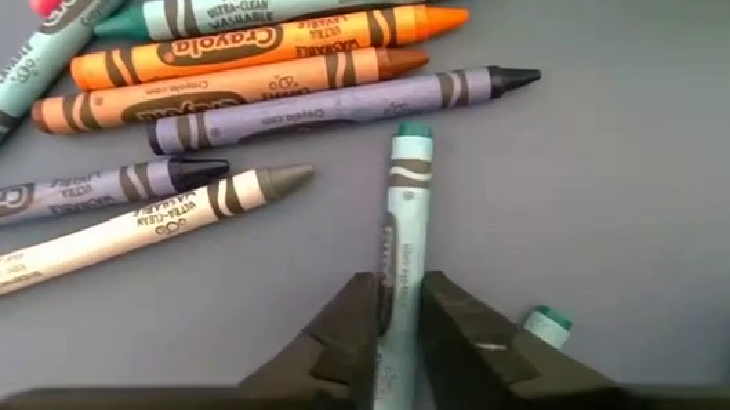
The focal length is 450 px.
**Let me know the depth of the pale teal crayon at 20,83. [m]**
about 0.100 metres

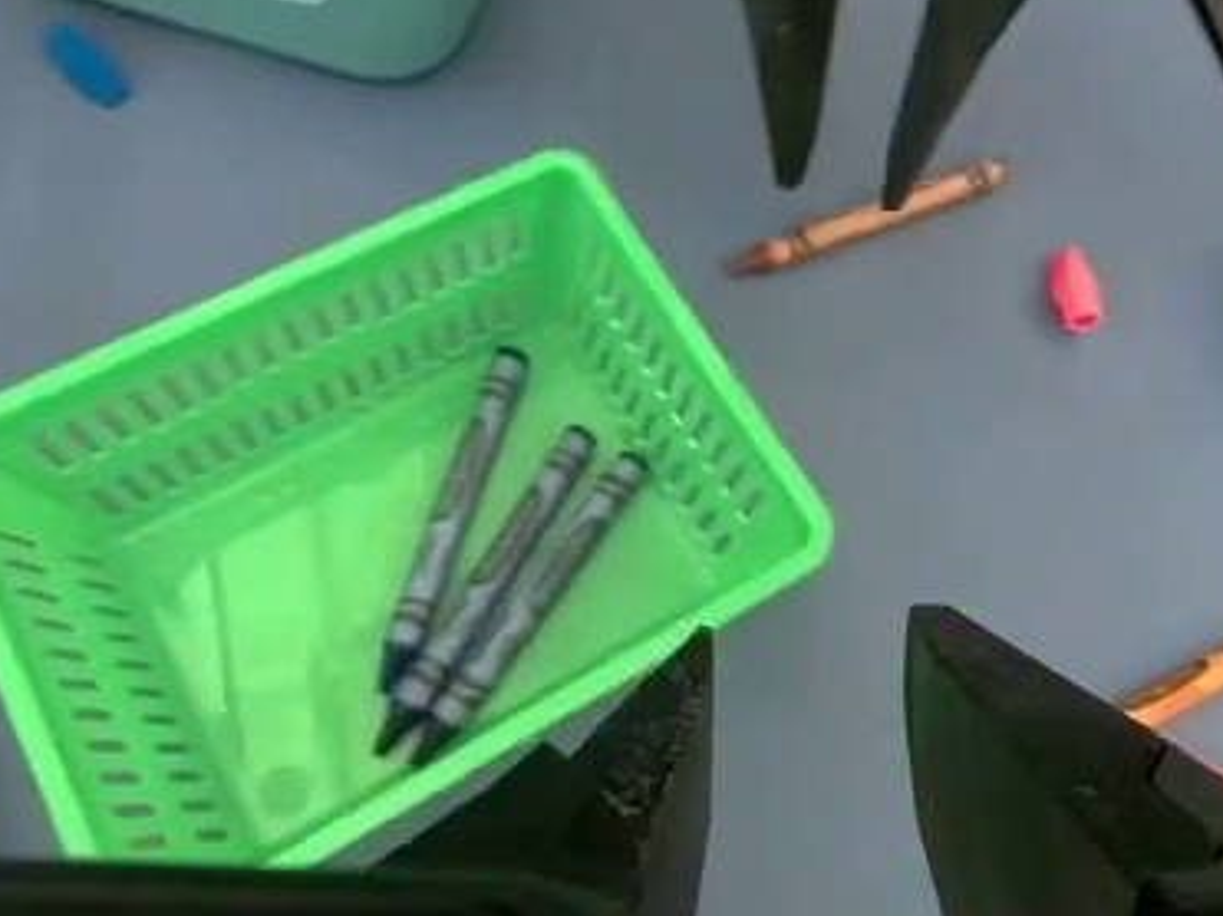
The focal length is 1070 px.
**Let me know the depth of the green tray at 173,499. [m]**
about 0.258 metres

